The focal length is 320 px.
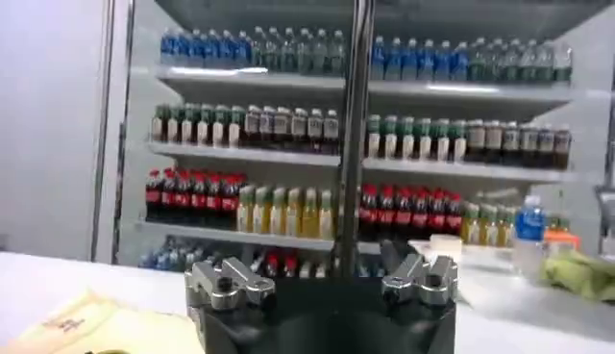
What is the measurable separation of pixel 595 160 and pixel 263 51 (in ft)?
5.381

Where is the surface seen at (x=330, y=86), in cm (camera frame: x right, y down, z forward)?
(8.3, -42.7, 140.3)

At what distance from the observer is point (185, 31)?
159.3 cm

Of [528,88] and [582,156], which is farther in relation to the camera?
[582,156]

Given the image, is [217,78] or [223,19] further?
[223,19]

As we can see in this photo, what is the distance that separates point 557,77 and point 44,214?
3010 millimetres

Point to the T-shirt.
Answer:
[92,327]

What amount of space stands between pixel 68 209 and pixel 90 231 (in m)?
0.224

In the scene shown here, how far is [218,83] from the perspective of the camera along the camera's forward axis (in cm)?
144.4

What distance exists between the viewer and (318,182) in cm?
169.7

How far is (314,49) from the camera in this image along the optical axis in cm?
142.3

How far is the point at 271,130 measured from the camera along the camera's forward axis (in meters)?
1.415

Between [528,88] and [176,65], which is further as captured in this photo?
[176,65]

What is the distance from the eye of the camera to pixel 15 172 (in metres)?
2.122

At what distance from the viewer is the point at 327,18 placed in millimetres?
1409

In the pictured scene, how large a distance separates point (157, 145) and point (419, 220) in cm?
118.7

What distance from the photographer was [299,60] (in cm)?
142.3

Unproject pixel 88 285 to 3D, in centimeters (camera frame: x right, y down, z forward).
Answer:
(-38.0, 17.4, 53.8)
